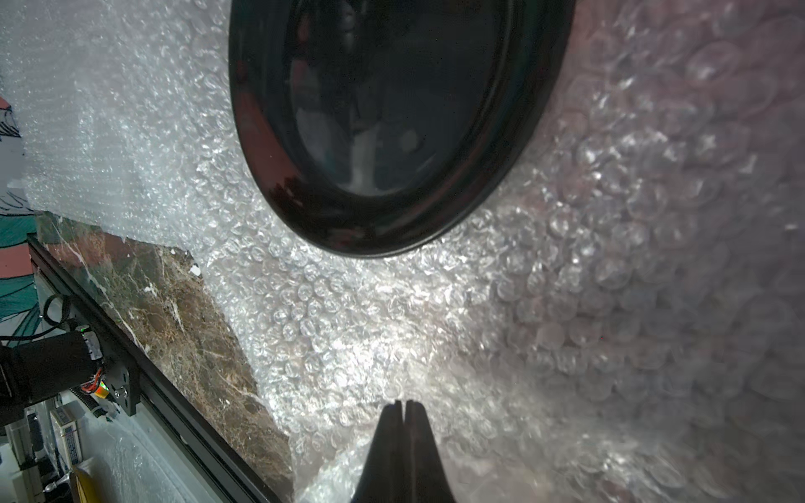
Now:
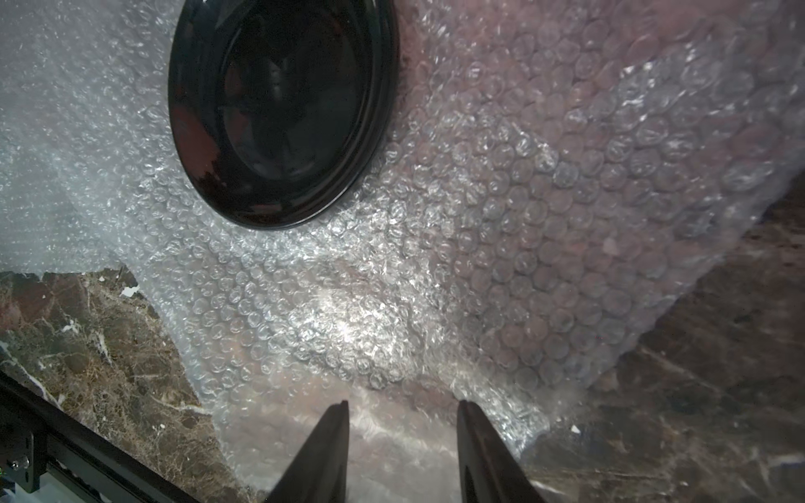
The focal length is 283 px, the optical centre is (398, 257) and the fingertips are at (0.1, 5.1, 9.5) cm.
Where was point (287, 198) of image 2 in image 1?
[367, 224]
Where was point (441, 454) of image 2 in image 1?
out of view
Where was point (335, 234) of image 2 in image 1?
[420, 267]
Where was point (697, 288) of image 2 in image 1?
out of view
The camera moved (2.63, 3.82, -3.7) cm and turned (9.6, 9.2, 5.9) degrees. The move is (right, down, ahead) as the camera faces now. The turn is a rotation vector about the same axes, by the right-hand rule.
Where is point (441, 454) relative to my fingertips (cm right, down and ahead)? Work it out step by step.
Same point in image 1: out of view, so can't triangulate
Estimated depth ≈ 14.9 cm
Right of the camera ≈ 2.3 cm
Down from the camera ≈ 9.7 cm
Offset = (right, down, depth) - fingertips = (2.3, 9.7, 14.9) - (0.1, 5.1, 9.5) = (2.2, 4.6, 5.4) cm
Between the fingers? no
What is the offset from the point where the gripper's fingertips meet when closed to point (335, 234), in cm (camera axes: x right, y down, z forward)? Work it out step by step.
Same point in image 1: (420, 267)
Lens distortion: small
Without the rotation = (420, 267) rotated by (-9.6, -9.2, -5.9) degrees = (378, 315)
Parallax in y = 315 - 234 = 81 px
Pixels from centre = 315 - 257 = 58 px
Depth = (focal length · move down - pixels from centre · move ahead) / parallax = (283 · 3.82 - 58 · (-3.7)) / 81 = (1081.06 - (-214.6)) / 81 = 1295.66 / 81 = 16.0 cm
Right of the camera = (x - centre x) · depth / focal length = (335 - 398) · 16.0 / 283 = -3.6 cm
Down from the camera = (y - centre y) · depth / focal length = (234 - 257) · 16.0 / 283 = -1.3 cm
Offset = (right, down, depth) - fingertips = (-3.6, -1.3, 16.0) - (0.1, 5.1, 9.5) = (-3.7, -6.4, 6.5) cm
Between the fingers? no
